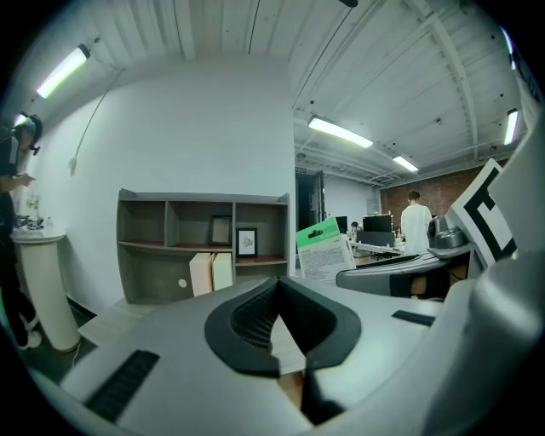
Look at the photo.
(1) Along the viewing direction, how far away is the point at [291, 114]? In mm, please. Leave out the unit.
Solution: 786
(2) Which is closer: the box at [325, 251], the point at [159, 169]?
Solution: box at [325, 251]
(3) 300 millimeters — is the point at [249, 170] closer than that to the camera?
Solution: no
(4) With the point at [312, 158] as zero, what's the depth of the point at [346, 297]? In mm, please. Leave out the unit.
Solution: -3147
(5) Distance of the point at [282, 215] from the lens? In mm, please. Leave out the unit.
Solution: 666
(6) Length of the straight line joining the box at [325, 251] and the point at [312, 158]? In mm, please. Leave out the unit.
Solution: 3570
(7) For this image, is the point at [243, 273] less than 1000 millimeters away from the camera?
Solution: yes
